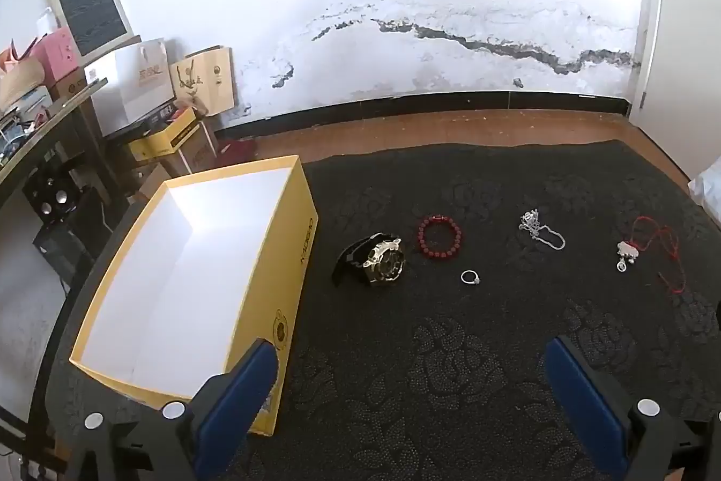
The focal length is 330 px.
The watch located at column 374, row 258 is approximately 78 mm in width.
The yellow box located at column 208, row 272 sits 406 mm from the camera.
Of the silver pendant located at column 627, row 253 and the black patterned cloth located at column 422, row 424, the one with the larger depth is the silver pendant.
